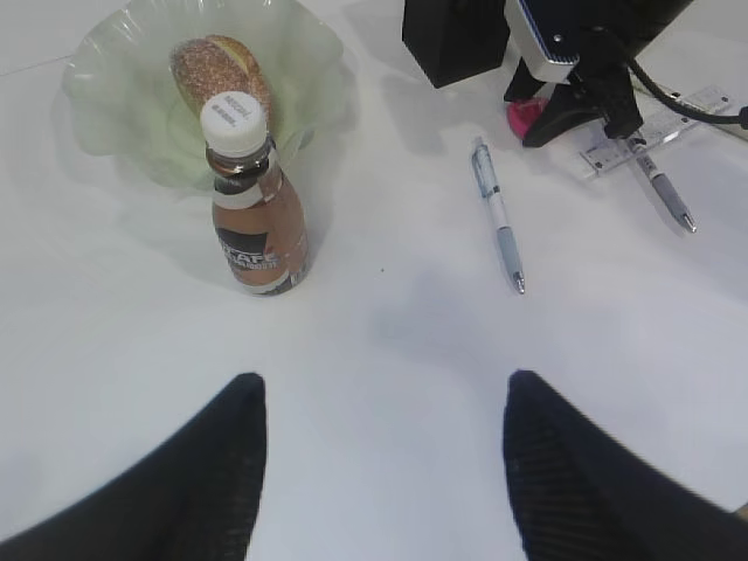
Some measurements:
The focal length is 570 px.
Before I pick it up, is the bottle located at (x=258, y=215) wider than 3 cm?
Yes

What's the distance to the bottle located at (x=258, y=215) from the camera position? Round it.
About 34 cm

